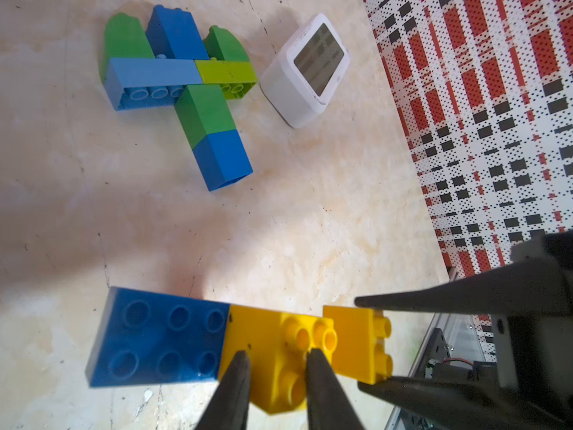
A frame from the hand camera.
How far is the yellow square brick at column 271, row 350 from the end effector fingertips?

0.3 inches.

